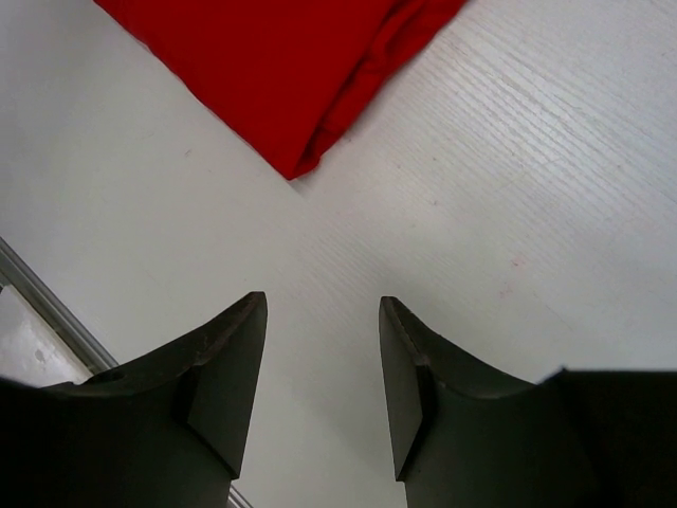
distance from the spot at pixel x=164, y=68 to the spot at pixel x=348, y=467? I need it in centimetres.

36 centimeters

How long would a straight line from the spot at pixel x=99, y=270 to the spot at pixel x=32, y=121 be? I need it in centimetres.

16 centimeters

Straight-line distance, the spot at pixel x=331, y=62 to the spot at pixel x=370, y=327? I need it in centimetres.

19 centimeters

